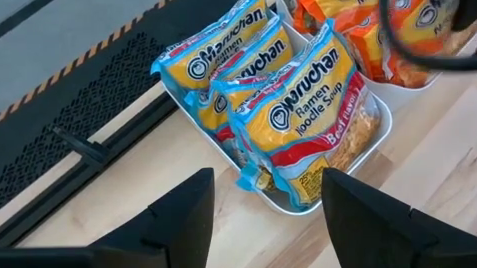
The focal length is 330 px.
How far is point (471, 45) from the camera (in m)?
0.420
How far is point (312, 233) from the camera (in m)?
0.340
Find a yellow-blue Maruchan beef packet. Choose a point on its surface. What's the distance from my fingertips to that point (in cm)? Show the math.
Where the fingertips would meet: pixel (268, 183), depth ≈ 11.0 cm
Yellow-blue Maruchan beef packet: pixel (187, 63), depth ≈ 29.9 cm
Forward = object depth − fingertip depth = 29.9 − 11.0 = 18.9 cm
Right of the fingertips ≈ -5.7 cm
Down from the fingertips ≈ -7.8 cm
Distance = √(forward² + right² + down²) = √(18.9² + (-5.7)² + (-7.8)²) = 21.2 cm
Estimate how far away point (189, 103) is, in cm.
29.8
